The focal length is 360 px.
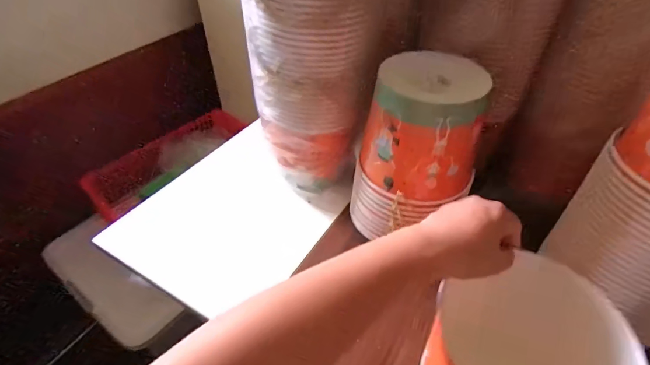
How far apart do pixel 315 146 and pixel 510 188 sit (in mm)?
293

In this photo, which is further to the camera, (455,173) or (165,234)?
(165,234)

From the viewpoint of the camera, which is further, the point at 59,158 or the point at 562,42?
the point at 59,158

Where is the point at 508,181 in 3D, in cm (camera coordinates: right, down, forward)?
(26.7, -0.1, 53.0)

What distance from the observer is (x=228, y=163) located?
2.385 feet

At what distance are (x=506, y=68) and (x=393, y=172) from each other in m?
0.215

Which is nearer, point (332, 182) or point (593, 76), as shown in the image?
point (593, 76)

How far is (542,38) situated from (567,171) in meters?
0.179

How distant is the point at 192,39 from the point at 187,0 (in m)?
0.161

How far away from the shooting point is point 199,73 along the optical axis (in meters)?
1.147

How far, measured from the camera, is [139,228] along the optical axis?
59.9 cm

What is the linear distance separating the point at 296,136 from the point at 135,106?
59.6cm

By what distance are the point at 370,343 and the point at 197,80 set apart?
0.984 meters

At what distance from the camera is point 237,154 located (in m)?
0.741

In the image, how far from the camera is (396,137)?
1.405 feet

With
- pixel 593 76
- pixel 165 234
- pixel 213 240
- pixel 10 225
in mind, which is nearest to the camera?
pixel 593 76

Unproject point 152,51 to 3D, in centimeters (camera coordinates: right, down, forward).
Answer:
(-46.0, -35.1, 97.0)

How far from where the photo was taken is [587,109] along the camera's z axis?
0.460 meters

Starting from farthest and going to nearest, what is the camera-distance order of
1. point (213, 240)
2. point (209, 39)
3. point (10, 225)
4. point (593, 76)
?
1. point (209, 39)
2. point (213, 240)
3. point (10, 225)
4. point (593, 76)

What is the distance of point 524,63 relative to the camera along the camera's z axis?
0.478 metres

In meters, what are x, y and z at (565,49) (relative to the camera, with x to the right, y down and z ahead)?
(0.298, -0.165, 0.450)

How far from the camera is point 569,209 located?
458 mm

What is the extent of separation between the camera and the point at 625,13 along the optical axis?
0.404 metres
